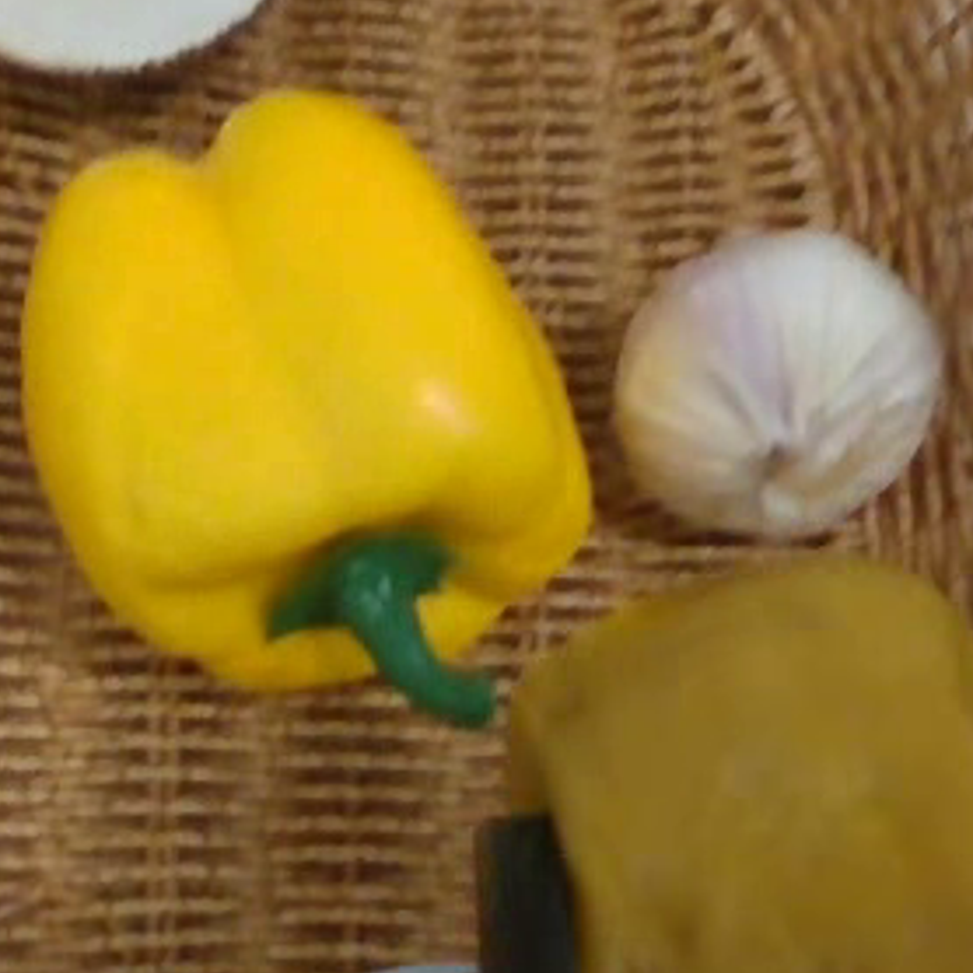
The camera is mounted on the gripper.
Q1. Once the image is turned upside down by a half-turn rotation, is the yellow bell pepper at column 288, row 421 on the right or left of the garlic bulb at column 778, row 379?
(A) left
(B) right
A1. (B)

Q2. From the viewpoint of someone looking back toward the camera, is the yellow bell pepper at column 288, row 421 on their right or left?
(A) left
(B) right
A2. (B)

